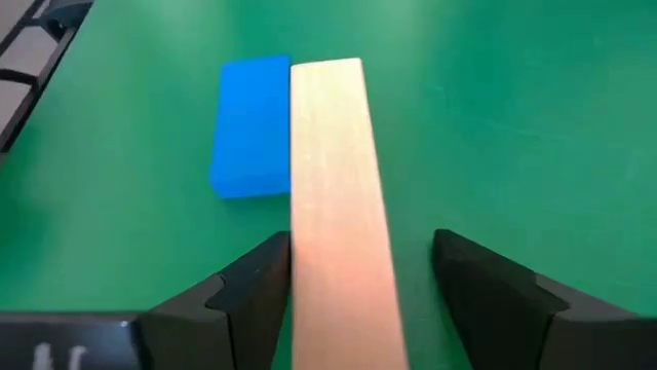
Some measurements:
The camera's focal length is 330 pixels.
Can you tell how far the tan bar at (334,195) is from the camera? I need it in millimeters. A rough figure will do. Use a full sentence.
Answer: The photo places the tan bar at (334,195) at a depth of 102 millimeters.
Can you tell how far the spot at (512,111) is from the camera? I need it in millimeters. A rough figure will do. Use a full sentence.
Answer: The photo places the spot at (512,111) at a depth of 133 millimeters.
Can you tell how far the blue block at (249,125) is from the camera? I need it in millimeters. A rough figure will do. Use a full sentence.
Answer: The photo places the blue block at (249,125) at a depth of 122 millimeters.
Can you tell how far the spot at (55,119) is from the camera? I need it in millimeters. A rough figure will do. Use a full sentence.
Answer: The photo places the spot at (55,119) at a depth of 163 millimeters.
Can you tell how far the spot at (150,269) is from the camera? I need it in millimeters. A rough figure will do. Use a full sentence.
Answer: The photo places the spot at (150,269) at a depth of 118 millimeters.
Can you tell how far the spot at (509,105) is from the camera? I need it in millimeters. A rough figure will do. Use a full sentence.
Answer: The photo places the spot at (509,105) at a depth of 134 millimeters.
